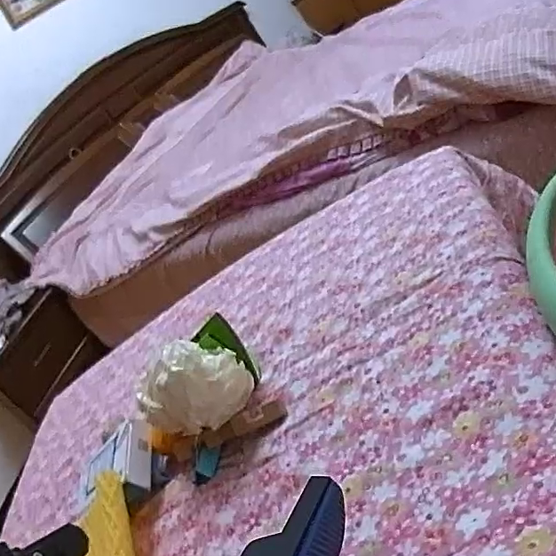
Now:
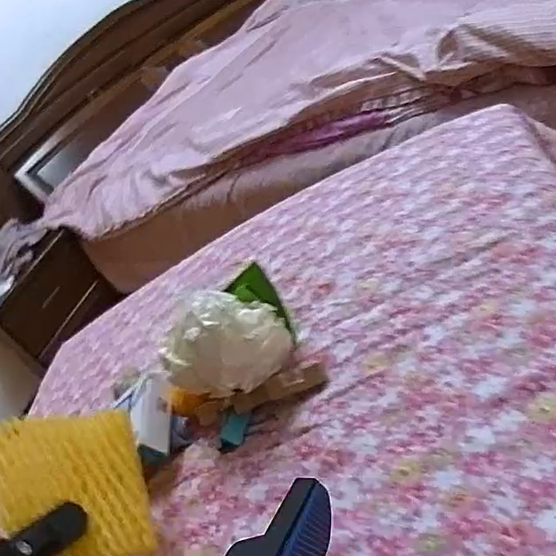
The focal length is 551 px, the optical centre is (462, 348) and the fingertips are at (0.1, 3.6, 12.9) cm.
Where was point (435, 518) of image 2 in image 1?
[373, 527]
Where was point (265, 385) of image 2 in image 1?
[230, 422]
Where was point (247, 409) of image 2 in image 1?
[217, 444]
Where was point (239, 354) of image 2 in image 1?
[204, 395]
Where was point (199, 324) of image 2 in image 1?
[168, 370]
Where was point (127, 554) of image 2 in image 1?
out of view
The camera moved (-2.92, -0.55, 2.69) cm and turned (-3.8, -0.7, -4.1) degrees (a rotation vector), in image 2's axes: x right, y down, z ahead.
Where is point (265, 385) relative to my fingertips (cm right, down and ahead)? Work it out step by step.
In image 1: (230, 422)
Lens distortion: too large to triangulate
Estimated depth ≈ 27.1 cm
Right of the camera ≈ -10.2 cm
Down from the camera ≈ 1.9 cm
Offset = (right, down, depth) - fingertips = (-10.2, 1.9, 27.1) - (0.1, 3.6, 12.9) = (-10.3, -1.7, 14.2) cm
If I closed now, would that point be between the fingertips? no
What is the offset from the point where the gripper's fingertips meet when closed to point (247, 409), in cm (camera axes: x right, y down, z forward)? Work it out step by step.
In image 1: (217, 444)
Lens distortion: too large to triangulate
Estimated depth ≈ 27.4 cm
Right of the camera ≈ -11.4 cm
Down from the camera ≈ 3.2 cm
Offset = (right, down, depth) - fingertips = (-11.4, 3.2, 27.4) - (0.1, 3.6, 12.9) = (-11.5, -0.4, 14.5) cm
If I closed now, would that point be between the fingertips? no
